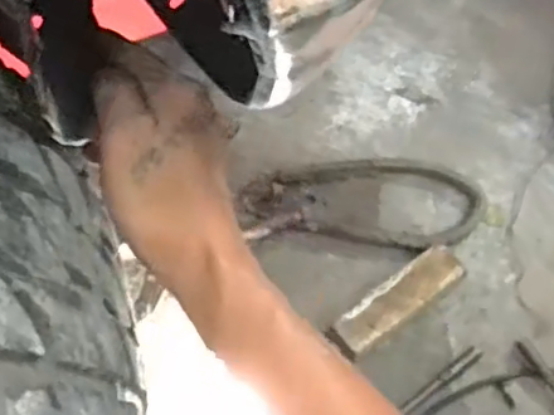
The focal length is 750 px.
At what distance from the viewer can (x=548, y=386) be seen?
2.380 feet

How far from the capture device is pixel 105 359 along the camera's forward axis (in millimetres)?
335

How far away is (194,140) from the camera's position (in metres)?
0.355

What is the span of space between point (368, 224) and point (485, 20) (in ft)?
1.142

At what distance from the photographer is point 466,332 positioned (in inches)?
29.84

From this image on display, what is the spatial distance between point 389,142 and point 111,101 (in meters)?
0.555

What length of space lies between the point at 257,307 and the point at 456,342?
1.562 ft

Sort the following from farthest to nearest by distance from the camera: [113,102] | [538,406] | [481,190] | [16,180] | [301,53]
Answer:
[481,190], [538,406], [113,102], [16,180], [301,53]

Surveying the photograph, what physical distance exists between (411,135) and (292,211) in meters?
0.178

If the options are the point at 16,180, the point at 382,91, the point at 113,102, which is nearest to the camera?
the point at 16,180

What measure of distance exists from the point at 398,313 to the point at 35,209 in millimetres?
488

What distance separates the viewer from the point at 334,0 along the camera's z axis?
0.265 meters

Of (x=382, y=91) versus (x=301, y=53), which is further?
(x=382, y=91)

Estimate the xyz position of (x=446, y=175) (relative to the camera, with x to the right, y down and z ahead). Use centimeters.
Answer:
(18.0, -3.4, 81.0)

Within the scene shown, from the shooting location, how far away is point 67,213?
34.9cm

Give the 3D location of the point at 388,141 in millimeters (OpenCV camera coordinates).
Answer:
(128, -76, 873)

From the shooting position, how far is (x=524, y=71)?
3.068ft

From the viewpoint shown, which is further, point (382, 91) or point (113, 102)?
point (382, 91)

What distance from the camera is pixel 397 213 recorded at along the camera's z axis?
81.3 centimetres

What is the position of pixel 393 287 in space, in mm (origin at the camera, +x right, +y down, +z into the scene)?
(115, 79, 753)

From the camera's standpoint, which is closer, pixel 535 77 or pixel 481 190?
pixel 481 190

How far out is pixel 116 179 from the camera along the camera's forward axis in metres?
0.345

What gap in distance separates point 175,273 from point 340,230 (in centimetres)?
48.1
